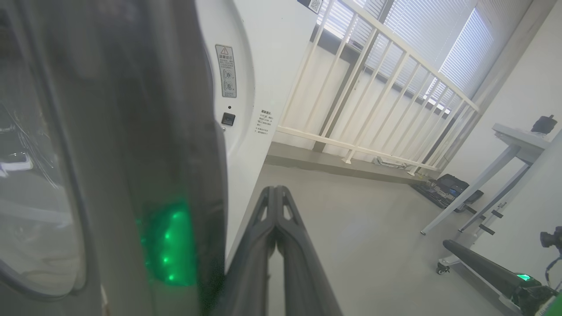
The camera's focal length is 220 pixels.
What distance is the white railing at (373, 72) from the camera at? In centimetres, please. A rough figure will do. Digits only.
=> 142
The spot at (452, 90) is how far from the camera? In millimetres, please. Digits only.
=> 1718
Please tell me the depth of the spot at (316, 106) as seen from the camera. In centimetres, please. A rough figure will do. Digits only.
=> 148
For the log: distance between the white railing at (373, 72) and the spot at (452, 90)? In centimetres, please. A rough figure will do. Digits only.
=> 84
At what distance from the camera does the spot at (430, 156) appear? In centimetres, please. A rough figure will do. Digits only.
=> 206
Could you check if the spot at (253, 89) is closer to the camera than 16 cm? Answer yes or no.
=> no
